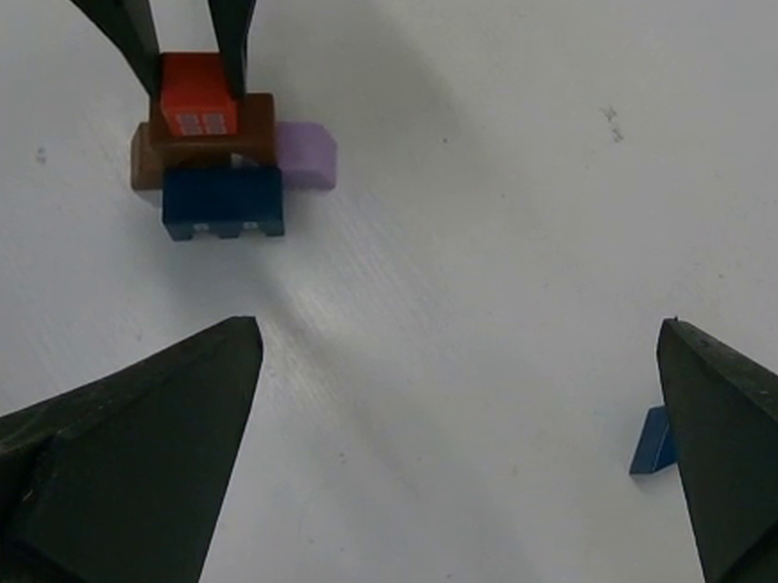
### Please indicate whether the blue block at column 222, row 201 is to the left or right of the robot's gripper in the image.
Left.

### To line up with the purple block at column 306, row 147, should the gripper slide right or left?
Left.

